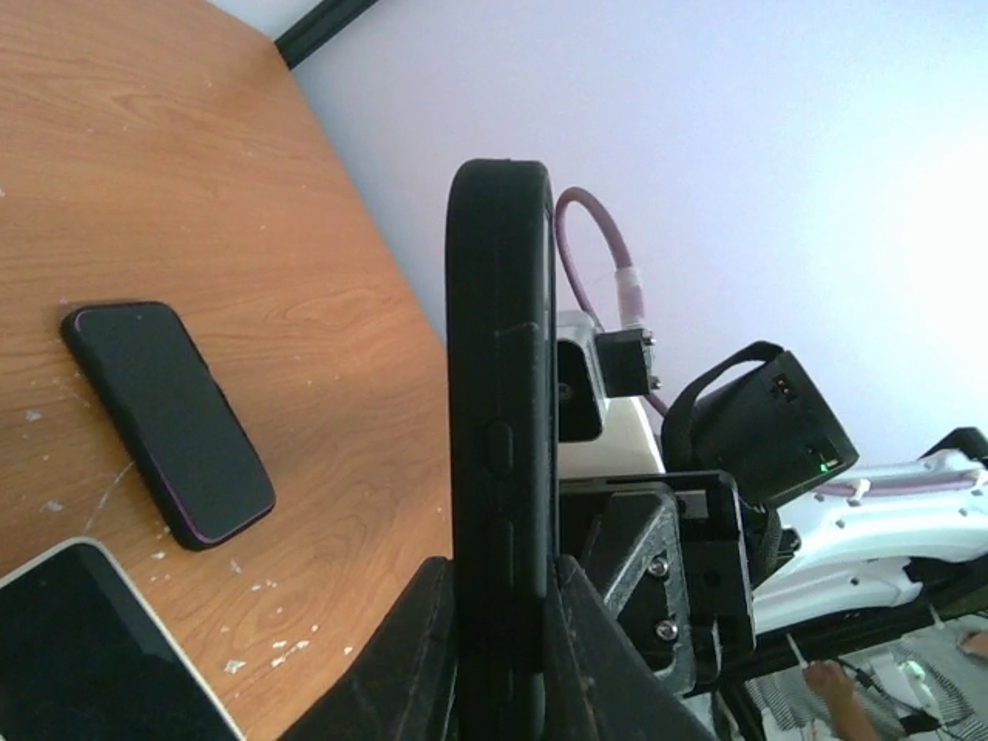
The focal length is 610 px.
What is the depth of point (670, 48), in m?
0.716
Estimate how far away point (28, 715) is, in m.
0.225
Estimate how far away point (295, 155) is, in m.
0.685
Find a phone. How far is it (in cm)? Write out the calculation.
Position in the image: (201, 466)
Opposite edges: (109, 304), (236, 531)
Size in the image = sqrt((236 - 109)^2 + (531 - 304)^2) = 260 px
Real size ≈ 15.0 cm
Distance from the camera = focal length * real size / size in the image = 610 * 15.0 / 260 = 35.2 cm
